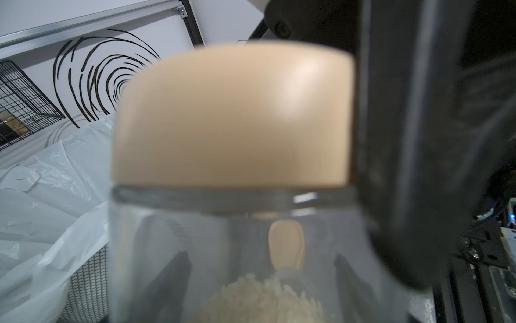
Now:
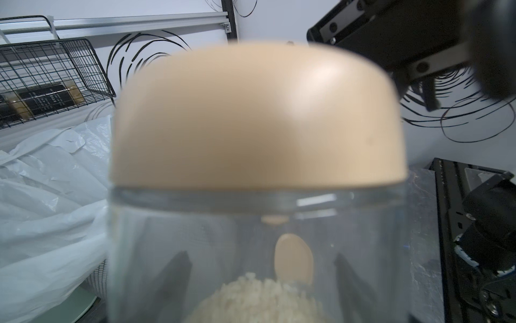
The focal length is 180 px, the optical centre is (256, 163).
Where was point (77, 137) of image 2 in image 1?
[28, 172]
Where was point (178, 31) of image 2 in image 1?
[126, 27]
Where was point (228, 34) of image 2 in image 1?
[185, 19]
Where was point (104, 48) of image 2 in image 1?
[44, 63]
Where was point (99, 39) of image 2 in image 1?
[37, 53]
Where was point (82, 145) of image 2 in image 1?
[36, 179]
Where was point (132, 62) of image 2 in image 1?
[82, 72]
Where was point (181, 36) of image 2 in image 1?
[132, 32]
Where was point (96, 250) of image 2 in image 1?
[46, 306]
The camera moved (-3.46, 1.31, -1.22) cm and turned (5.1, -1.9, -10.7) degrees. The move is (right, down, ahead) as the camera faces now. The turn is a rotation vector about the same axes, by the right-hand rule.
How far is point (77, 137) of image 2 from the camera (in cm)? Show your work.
In image 1: (28, 172)
Lens distortion: small
Corrected for the turn = (28, 172) rotated by (-5.1, 1.9, 10.7) degrees = (44, 147)
Shift in x = 44 - 77 = -33 px
Pixels from centre = 44 - 256 = -212 px
Depth = (focal length × move right - pixels from centre × move ahead) / shift = (180 × (-3.46) - (-212) × (-1.22)) / (-33) = (-622.8 - 258.64) / (-33) = -881.44 / (-33) = 26.7 cm
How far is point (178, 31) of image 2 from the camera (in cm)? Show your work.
In image 1: (126, 27)
Lens distortion: small, but non-square pixels can throw off triangulation
Depth ≈ 56.4 cm
